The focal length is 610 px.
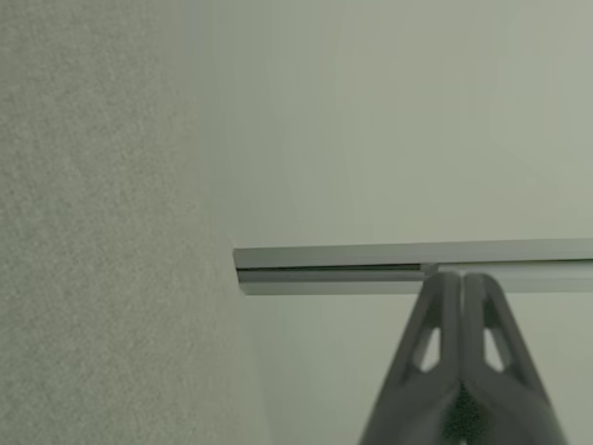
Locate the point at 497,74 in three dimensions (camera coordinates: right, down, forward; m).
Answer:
(0.206, -0.157, 0.619)

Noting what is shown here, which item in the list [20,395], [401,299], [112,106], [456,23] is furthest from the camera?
[401,299]

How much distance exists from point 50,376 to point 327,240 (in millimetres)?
517

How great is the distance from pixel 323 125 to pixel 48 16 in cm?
44.2

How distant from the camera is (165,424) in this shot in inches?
13.10

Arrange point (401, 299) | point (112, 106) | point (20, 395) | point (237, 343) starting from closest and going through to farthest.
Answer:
point (20, 395) → point (112, 106) → point (237, 343) → point (401, 299)

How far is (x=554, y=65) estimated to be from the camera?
0.596 metres

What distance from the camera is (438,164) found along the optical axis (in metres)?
0.679

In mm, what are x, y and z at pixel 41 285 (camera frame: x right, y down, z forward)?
(-88, 23, 256)

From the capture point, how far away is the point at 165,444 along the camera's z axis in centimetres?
33.1

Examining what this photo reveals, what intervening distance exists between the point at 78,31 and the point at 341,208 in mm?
464

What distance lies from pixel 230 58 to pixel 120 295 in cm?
43.9

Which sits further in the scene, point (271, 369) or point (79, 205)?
point (271, 369)

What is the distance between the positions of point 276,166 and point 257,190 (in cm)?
3.8

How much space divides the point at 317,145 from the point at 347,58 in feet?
0.337

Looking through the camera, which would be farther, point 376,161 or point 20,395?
point 376,161

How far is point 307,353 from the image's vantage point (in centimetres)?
83.3

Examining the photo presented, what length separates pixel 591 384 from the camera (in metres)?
0.723

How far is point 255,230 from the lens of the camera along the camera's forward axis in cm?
76.9

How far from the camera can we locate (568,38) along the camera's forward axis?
1.908 feet

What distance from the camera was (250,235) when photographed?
773 mm

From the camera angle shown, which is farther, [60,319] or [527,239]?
[527,239]

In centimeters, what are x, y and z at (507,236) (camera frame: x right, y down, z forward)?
(24.4, 1.5, 69.2)
